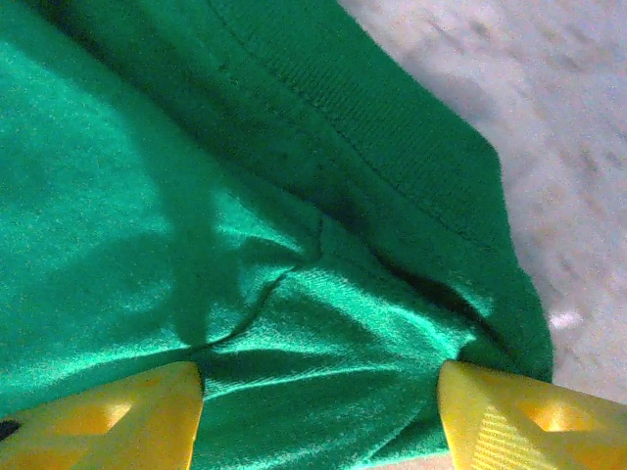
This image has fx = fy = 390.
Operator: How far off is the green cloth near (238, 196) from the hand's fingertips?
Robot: ~4.8cm
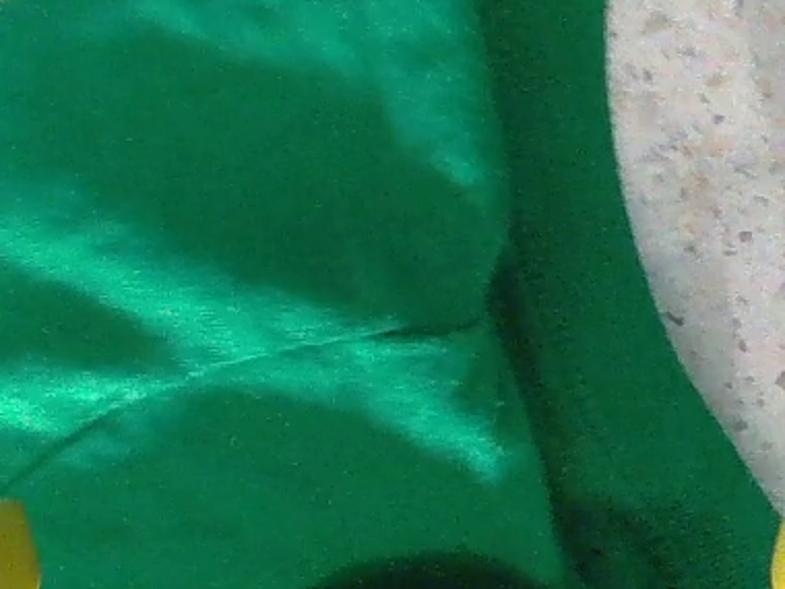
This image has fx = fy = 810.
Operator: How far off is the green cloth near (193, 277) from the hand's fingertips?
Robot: ~5.5cm
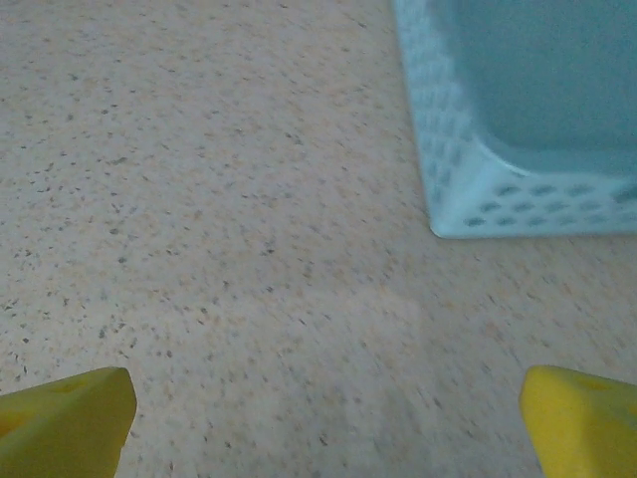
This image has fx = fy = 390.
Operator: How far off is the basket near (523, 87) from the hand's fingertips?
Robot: ~23.3cm
